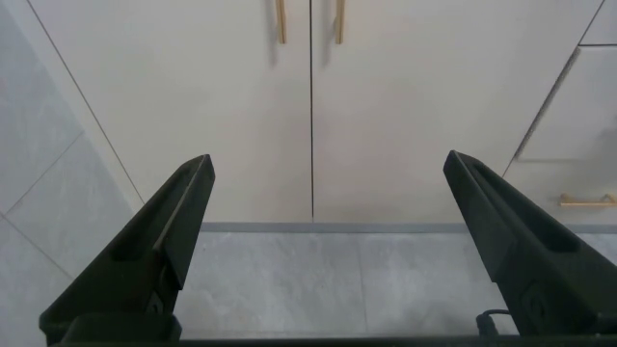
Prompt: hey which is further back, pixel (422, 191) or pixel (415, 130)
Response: pixel (422, 191)

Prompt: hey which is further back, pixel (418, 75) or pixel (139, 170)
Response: pixel (139, 170)

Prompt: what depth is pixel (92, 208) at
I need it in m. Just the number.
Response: 0.63

